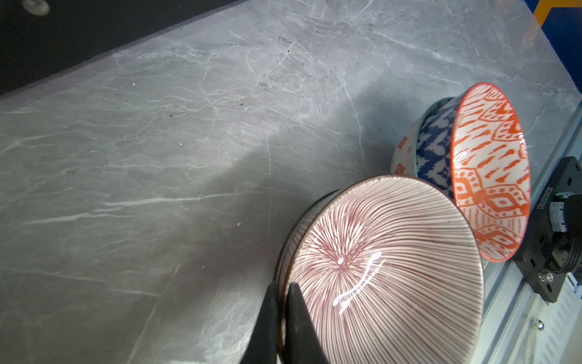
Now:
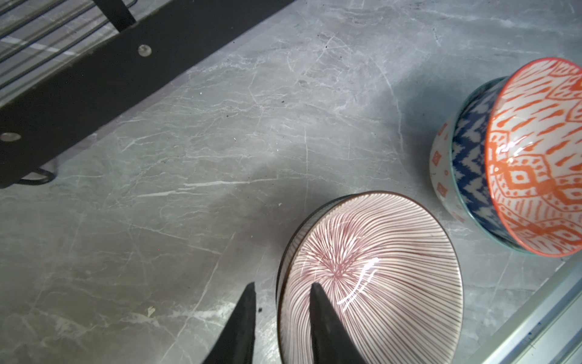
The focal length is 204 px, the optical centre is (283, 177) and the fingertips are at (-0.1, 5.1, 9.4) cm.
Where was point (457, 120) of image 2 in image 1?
[418, 133]
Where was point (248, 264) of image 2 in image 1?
[198, 304]
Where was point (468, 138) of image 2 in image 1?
[431, 151]
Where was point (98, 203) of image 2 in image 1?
out of view
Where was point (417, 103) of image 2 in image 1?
[374, 117]
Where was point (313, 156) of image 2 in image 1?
[277, 166]
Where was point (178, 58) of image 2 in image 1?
[99, 31]
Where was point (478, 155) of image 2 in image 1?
[444, 168]
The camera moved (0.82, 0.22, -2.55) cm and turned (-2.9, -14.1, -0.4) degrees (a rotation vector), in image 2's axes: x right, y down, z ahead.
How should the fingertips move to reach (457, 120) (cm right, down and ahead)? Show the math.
In image 1: (418, 133)
Lens distortion: small
Without the rotation = (418, 133) rotated by (2.9, 14.1, 0.4) degrees = (510, 111)
Shift in x = 510 - 457 = 53 px
Pixels from centre = 510 - 283 = 227 px
Depth = (focal length × move right - pixels from centre × move ahead) / shift = (204 × 0.82 - 227 × (-2.55)) / 53 = (167.28 - (-578.85)) / 53 = 746.13 / 53 = 14.1 cm
Right of the camera ≈ 12.0 cm
Down from the camera ≈ -3.7 cm
From the fingertips = (right, down, depth) - fingertips = (12.0, -3.7, 14.1) - (-0.1, 5.1, 9.4) = (12.1, -8.8, 4.7) cm
Between the fingers? no
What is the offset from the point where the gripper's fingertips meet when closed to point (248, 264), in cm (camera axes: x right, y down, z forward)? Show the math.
In image 1: (198, 304)
Lens distortion: small
Without the rotation = (198, 304) rotated by (2.9, 14.1, 0.4) degrees = (253, 282)
Shift in y = 282 - 264 = 18 px
Pixels from centre = 282 - 177 = 105 px
Depth = (focal length × move down - pixels from centre × move ahead) / shift = (204 × 0.22 - 105 × (-2.55)) / 18 = (44.88 - (-267.75)) / 18 = 312.63 / 18 = 17.4 cm
Right of the camera ≈ -3.0 cm
Down from the camera ≈ 6.9 cm
From the fingertips = (right, down, depth) - fingertips = (-3.0, 6.9, 17.4) - (-0.1, 5.1, 9.4) = (-2.9, 1.8, 8.0) cm
Between the fingers? no
